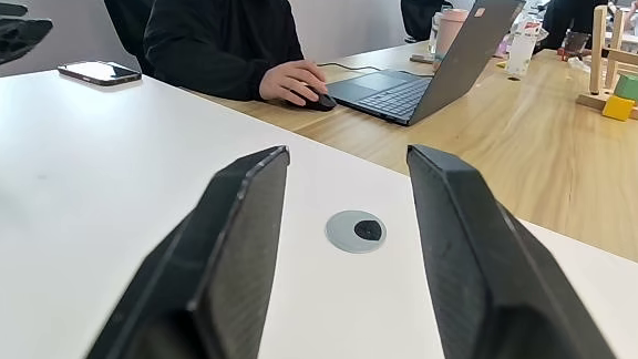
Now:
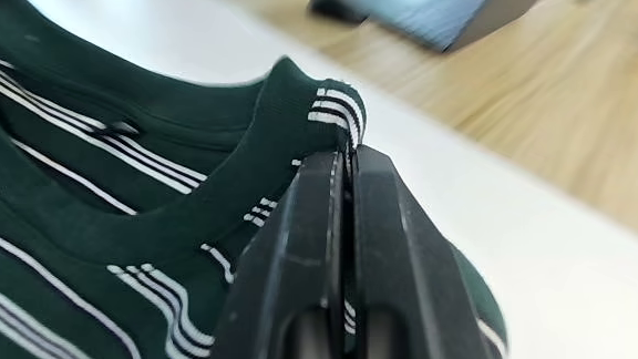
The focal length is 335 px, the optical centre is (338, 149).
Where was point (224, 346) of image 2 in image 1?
on the gripper
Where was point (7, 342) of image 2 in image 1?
out of view
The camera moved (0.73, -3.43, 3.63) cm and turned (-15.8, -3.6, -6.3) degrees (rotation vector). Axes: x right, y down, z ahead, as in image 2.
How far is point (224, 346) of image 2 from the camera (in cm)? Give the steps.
Same point in image 1: it moves with the camera, so can't triangulate
Estimated depth: about 5.3 cm
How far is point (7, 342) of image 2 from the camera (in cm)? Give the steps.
Same point in image 1: out of view, so can't triangulate
Estimated depth: about 16.4 cm
